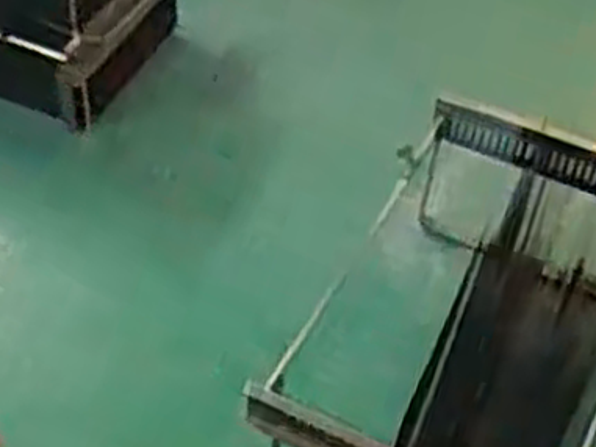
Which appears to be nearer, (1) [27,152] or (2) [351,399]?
(2) [351,399]

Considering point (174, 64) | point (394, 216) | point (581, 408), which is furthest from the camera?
point (174, 64)

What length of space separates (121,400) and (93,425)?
0.063 metres

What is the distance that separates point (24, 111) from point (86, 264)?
0.342m

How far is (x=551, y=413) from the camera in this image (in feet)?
5.956

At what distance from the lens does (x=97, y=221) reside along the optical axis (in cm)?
208.6

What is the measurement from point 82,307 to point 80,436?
260 mm

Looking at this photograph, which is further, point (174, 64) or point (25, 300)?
point (174, 64)

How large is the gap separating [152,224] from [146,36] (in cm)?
40.0

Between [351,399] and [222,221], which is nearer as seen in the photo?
[351,399]

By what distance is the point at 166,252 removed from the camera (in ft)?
6.668

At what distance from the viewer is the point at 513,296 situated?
1.886 metres

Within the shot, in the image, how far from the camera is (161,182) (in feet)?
6.938

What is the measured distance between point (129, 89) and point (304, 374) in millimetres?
712

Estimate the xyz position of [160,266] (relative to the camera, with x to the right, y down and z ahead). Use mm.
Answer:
(-245, 77, 2020)

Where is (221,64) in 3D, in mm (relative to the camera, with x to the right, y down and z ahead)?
(-149, -309, 2232)

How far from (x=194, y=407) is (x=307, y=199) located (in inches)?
17.12

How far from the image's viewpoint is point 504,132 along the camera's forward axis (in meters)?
1.832

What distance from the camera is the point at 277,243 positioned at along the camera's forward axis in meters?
2.006

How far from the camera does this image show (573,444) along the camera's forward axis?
178.9 cm

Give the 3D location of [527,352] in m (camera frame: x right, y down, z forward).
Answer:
(0.377, 0.212, 1.859)

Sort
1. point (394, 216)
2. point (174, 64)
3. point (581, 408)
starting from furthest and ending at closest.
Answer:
point (174, 64) → point (394, 216) → point (581, 408)

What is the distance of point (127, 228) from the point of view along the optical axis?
207.8cm
